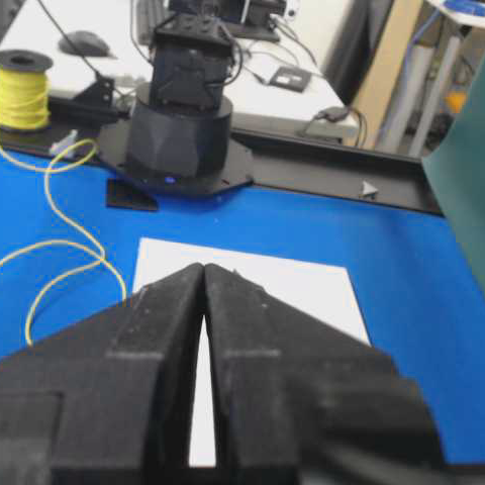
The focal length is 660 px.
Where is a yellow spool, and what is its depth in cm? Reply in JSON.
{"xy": [22, 88], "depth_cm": 85.4}
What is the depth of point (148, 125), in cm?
74.8
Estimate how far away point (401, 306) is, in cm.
69.7
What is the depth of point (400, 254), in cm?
79.8
